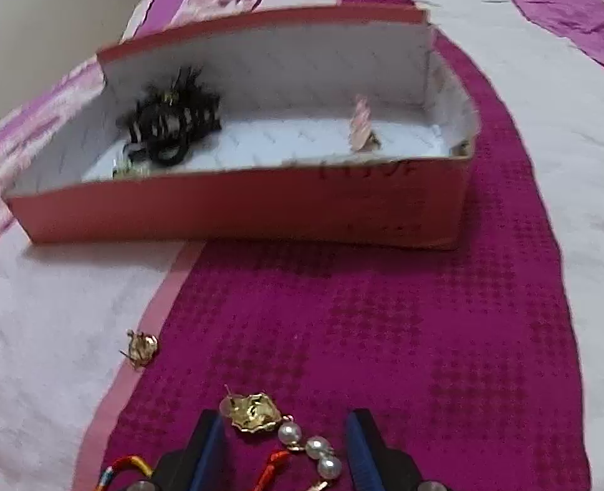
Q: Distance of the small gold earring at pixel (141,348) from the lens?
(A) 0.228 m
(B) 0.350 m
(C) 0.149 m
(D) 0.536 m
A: C
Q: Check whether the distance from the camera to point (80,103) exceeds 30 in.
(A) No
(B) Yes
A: A
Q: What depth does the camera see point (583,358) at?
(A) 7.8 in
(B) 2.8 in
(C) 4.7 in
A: C
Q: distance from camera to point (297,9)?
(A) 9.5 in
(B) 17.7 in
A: A
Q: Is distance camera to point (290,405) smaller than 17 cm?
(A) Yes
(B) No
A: A
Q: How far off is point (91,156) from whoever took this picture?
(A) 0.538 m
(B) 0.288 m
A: B
